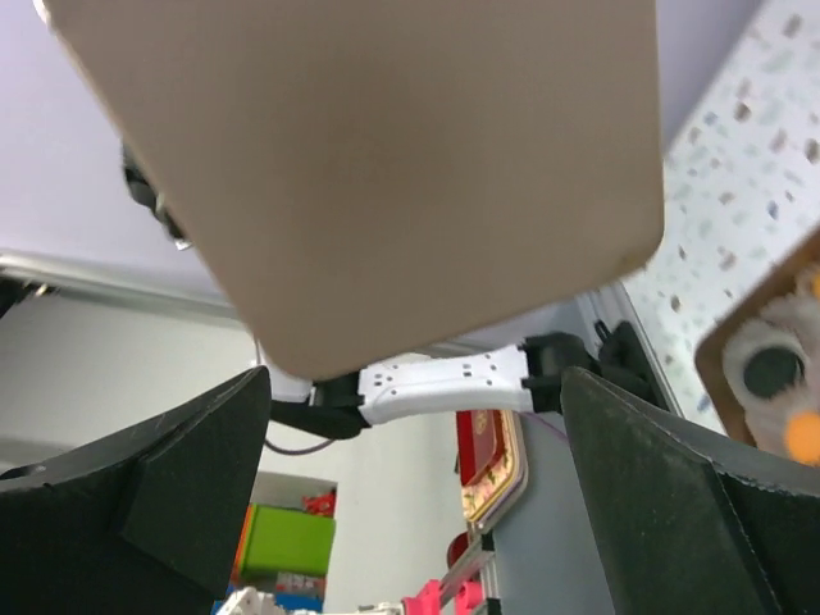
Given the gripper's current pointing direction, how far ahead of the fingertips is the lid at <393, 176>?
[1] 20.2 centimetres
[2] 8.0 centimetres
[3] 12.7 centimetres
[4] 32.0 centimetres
2
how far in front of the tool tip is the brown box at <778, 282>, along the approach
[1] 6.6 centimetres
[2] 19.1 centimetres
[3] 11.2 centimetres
2
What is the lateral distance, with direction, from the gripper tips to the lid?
0.9 centimetres left
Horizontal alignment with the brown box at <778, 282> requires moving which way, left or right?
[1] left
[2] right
2
